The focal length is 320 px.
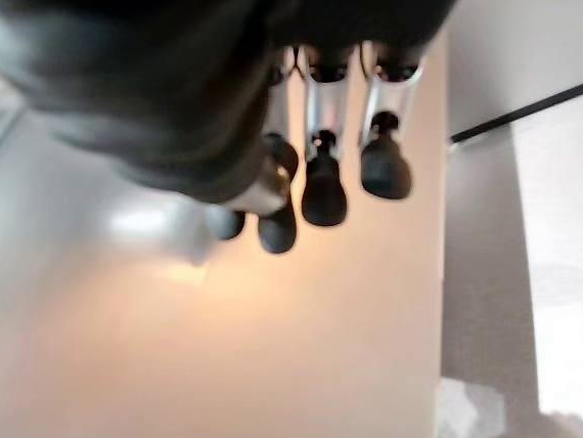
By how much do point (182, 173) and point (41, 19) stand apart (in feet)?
0.09

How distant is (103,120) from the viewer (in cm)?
4.3

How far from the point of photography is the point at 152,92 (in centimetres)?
4.1

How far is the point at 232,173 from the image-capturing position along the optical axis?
6.2cm

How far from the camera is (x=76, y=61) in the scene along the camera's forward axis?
0.04 metres

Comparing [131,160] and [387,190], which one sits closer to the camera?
[131,160]

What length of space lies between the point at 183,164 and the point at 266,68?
2.1cm

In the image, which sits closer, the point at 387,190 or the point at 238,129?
the point at 238,129

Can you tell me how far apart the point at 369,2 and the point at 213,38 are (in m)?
0.04

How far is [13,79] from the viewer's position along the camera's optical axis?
3.7 cm

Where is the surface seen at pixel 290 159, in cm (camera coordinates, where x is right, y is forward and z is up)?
(0.0, 14.7, 2.7)

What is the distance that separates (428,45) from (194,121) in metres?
0.08

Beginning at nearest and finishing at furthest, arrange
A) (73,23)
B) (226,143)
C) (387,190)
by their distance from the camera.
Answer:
(73,23), (226,143), (387,190)

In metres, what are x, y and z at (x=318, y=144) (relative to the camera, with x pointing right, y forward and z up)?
(0.012, 0.148, 0.034)

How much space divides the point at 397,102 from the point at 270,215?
0.07 m

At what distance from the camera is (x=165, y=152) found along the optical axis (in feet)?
0.16

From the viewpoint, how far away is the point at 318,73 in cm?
12.1

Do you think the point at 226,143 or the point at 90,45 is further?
the point at 226,143

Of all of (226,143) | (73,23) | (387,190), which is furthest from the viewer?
(387,190)

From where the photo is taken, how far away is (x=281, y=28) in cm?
5.4

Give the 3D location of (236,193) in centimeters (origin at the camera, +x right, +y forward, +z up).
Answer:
(-1.2, 7.1, 0.6)

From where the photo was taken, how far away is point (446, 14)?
0.250 feet
